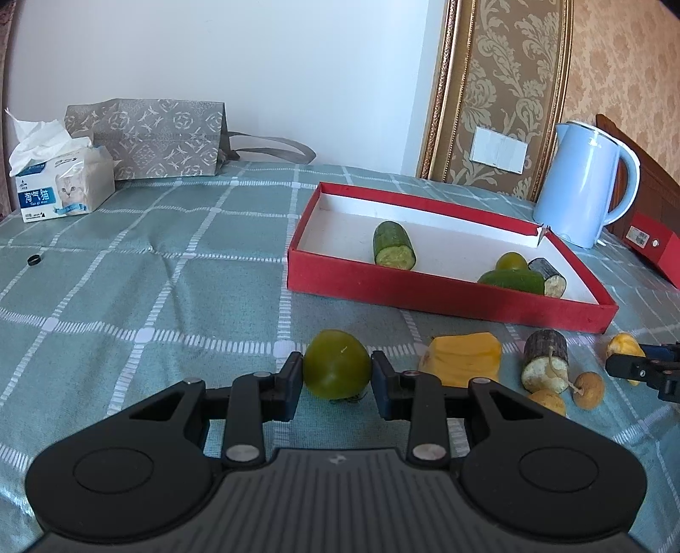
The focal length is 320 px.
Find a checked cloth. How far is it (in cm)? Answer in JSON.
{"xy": [170, 289], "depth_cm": 21.1}
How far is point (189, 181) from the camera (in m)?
0.415
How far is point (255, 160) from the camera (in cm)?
59.2
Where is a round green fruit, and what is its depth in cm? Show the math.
Location: (337, 364)
Edge pixels: (337, 329), (337, 400)
Apparent size = 400 − 329 = 71 px
Physical size ≈ 3.2 cm
Distance from the camera = focal length × physical size ÷ apparent size = 320 × 3.2 ÷ 71 = 14.4 cm
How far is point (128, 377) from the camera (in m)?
0.143
